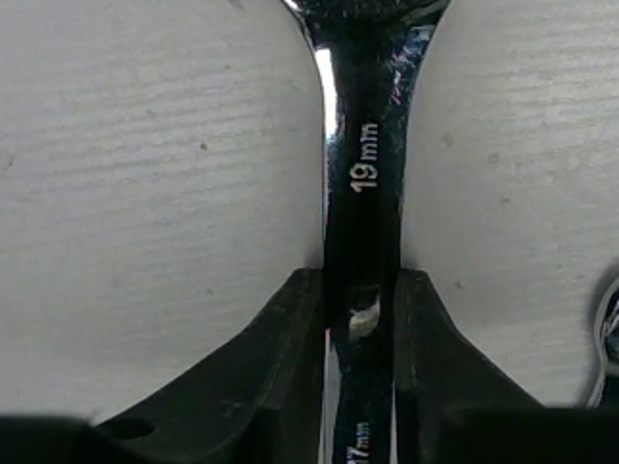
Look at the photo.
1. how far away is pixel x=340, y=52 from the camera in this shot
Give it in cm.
~12 centimetres.
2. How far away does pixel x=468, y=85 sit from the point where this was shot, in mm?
~127 millimetres.
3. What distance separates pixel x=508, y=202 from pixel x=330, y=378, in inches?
~2 inches.
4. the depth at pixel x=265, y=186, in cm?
~14 centimetres.
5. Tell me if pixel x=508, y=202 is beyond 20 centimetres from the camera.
No.
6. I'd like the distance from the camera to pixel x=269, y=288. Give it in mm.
~151 millimetres.
